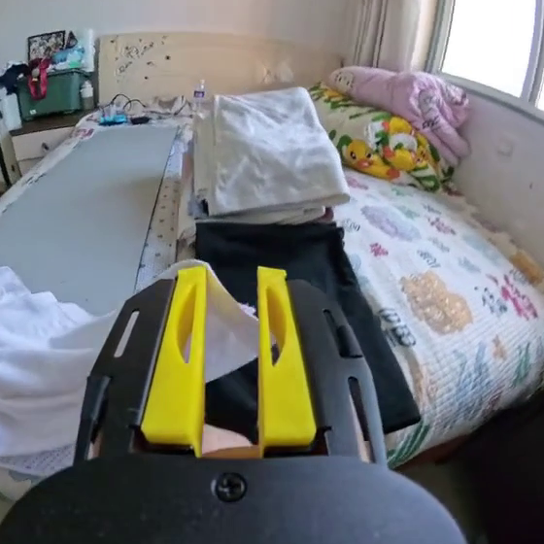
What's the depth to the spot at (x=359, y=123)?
2.31 m.
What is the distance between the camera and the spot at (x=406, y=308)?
0.96 m.
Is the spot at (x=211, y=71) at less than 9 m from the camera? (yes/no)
Yes.
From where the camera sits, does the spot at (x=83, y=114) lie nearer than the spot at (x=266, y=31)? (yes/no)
Yes.
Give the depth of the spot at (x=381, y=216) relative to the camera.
1.61 m.
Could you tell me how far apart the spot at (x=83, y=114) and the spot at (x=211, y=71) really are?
2.10 m.
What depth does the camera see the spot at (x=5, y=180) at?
2.73 m.
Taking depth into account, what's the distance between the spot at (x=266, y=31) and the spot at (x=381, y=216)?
4.21 m.
